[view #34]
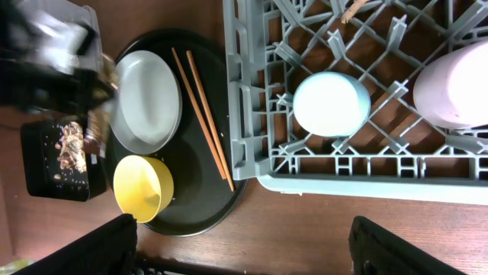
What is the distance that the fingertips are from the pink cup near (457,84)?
193 millimeters
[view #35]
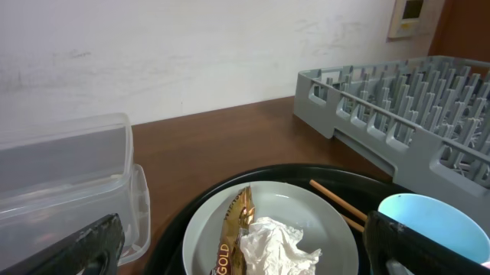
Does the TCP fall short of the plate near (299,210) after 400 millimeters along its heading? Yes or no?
no
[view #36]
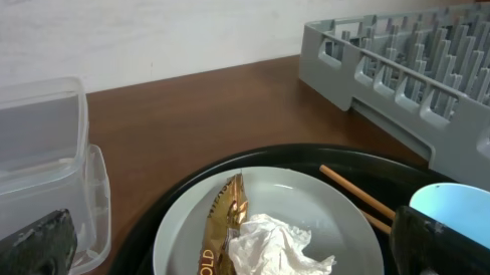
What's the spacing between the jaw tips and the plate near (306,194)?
256 millimeters
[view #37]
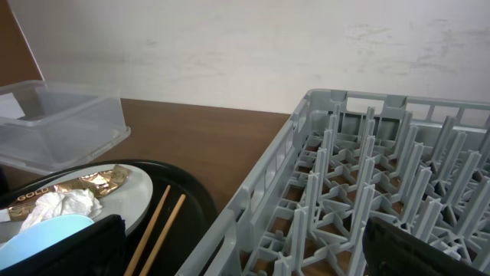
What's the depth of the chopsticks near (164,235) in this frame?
304 millimeters
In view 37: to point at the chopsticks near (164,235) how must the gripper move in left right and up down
98 millimeters to the left, 165 millimeters down
